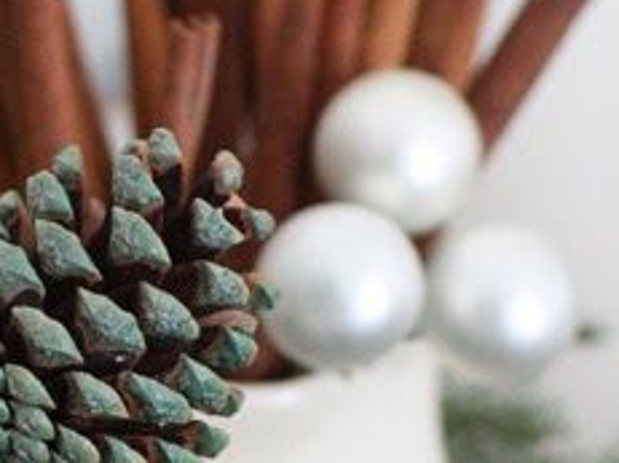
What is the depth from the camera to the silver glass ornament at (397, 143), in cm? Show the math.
Opposite edges: (321, 114), (475, 181)
True size across the line of sight ≈ 3.2 cm
Size in the image = √((475 - 321)² + (181 - 114)²) = 168 px
Focal length ≈ 2780 px
Depth = focal length · true size / size in the image = 2780 · 3.2 / 168 = 53.0 cm
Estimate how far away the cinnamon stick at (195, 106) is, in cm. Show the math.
Opposite edges: (206, 17), (190, 177)
True size across the line of sight ≈ 2.9 cm
Size in the image = √((206 - 190)² + (177 - 17)²) = 161 px
Depth = focal length · true size / size in the image = 2780 · 2.9 / 161 = 50.1 cm
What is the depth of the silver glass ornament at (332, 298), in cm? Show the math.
Opposite edges: (341, 203), (341, 373)
True size across the line of sight ≈ 3.1 cm
Size in the image = 373 - 203 = 170 px
Depth = focal length · true size / size in the image = 2780 · 3.1 / 170 = 50.7 cm
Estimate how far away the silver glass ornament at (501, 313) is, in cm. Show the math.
Opposite edges: (501, 224), (502, 381)
True size across the line of sight ≈ 3.0 cm
Size in the image = √((502 - 501)² + (381 - 224)²) = 157 px
Depth = focal length · true size / size in the image = 2780 · 3.0 / 157 = 53.1 cm
